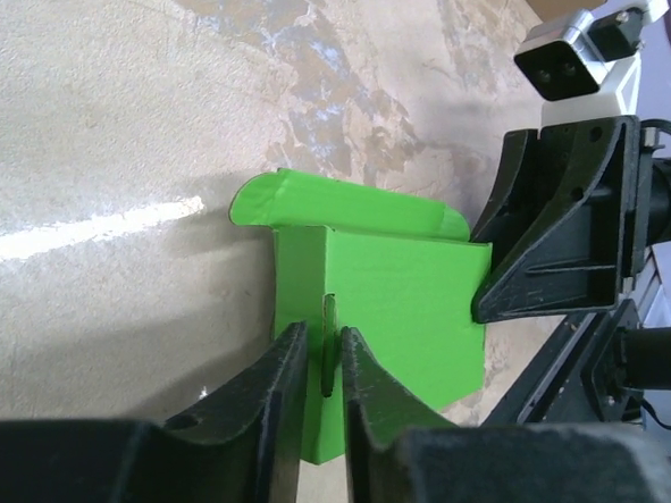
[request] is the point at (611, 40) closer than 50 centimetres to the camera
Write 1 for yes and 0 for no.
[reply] 1
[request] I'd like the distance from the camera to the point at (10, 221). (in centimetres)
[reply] Estimated at 13.2 centimetres.
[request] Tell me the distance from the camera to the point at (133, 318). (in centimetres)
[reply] 15.0 centimetres, roughly.
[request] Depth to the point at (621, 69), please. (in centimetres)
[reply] The camera is 23.7 centimetres from the point at (621, 69).
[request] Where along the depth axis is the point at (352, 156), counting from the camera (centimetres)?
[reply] The depth is 24.0 centimetres.
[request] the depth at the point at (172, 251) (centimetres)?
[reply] Looks like 16.3 centimetres.
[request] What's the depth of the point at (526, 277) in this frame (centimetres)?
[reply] Somewhere near 22.7 centimetres.
